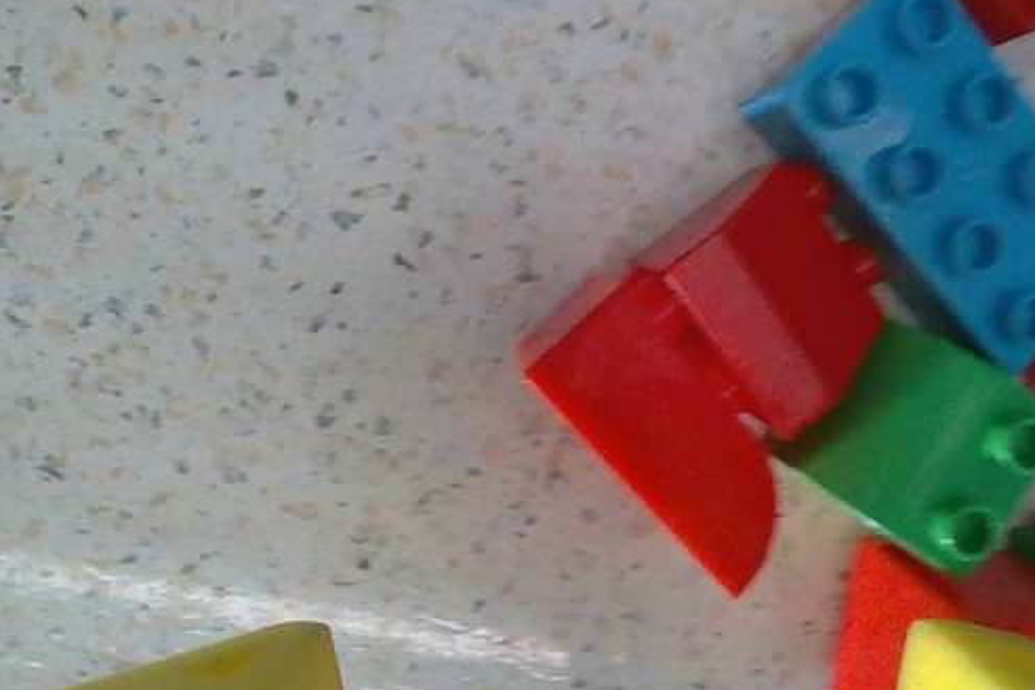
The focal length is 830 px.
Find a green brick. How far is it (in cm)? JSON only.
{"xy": [920, 444], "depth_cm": 12.9}
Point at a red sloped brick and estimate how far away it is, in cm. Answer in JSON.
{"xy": [701, 373], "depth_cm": 12.1}
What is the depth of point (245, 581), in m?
0.145
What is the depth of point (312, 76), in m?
0.134
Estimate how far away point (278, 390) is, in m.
0.141
